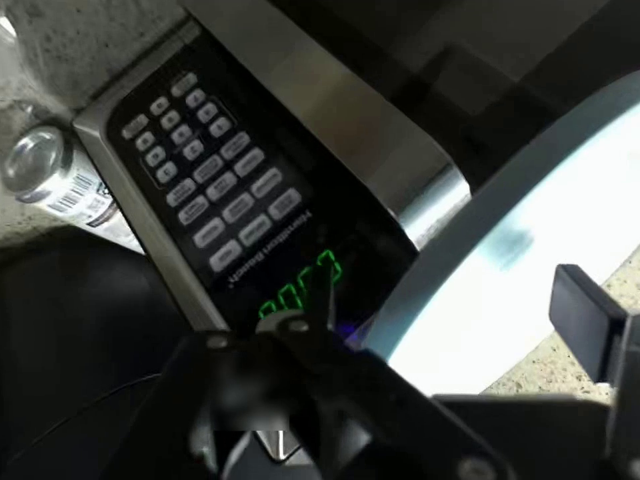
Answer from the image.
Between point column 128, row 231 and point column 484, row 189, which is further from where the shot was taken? point column 128, row 231
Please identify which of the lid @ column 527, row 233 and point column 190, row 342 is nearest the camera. point column 190, row 342
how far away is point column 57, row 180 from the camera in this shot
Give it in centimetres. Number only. 32
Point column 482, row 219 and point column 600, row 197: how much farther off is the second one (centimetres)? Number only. 3
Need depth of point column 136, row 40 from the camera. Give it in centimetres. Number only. 34
